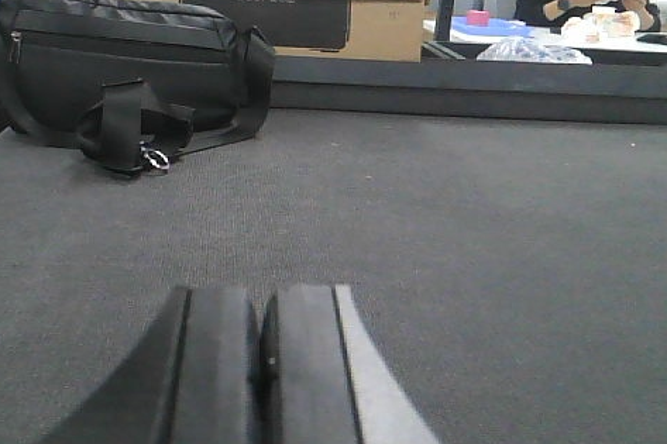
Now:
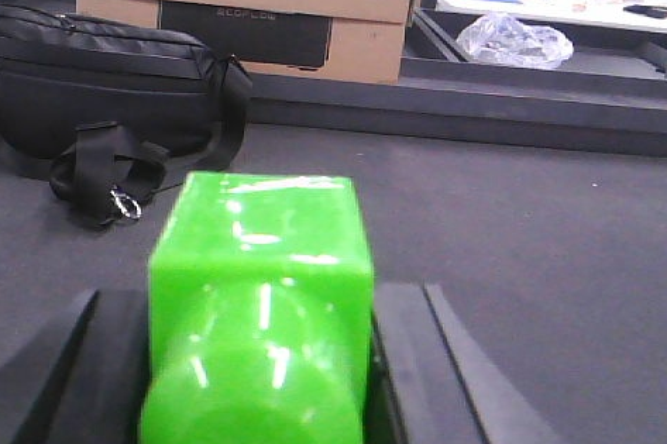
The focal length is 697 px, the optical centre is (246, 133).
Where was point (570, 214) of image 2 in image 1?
[612, 165]
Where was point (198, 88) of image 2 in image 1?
[221, 58]
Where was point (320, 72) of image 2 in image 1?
[342, 53]
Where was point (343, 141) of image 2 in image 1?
[369, 120]
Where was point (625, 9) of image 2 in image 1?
[638, 39]
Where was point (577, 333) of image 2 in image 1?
[637, 245]
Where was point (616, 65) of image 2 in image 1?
hidden
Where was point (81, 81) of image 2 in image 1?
[105, 51]
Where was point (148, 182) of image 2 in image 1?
[175, 142]
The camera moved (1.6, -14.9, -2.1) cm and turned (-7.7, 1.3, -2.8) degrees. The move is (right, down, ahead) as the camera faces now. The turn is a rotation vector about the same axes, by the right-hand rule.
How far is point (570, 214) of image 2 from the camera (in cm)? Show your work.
In image 1: (612, 165)
Lens distortion: small
Corrected for the turn = (612, 165) rotated by (7.7, -1.3, 2.8) degrees = (593, 89)
Parallax in y = 89 - 214 = -125 px
Pixels from centre = 89 - 133 = -44 px
Depth = (focal length × move down - pixels from centre × move ahead) / parallax = (697 × (-14.9) - (-44) × (-2.1)) / (-125) = (-10385.3 - 92.4) / (-125) = -10477.7 / (-125) = 83.8 cm
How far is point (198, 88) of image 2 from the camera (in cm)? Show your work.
In image 1: (221, 58)
Lens distortion: small
Corrected for the turn = (221, 58) rotated by (7.7, -1.3, 2.8) degrees = (210, -40)
Parallax in y = -40 - 88 = -128 px
Pixels from centre = -40 - 133 = -173 px
Depth = (focal length × move down - pixels from centre × move ahead) / parallax = (697 × (-14.9) - (-173) × (-2.1)) / (-128) = (-10385.3 - 363.3) / (-128) = -10748.6 / (-128) = 84.0 cm
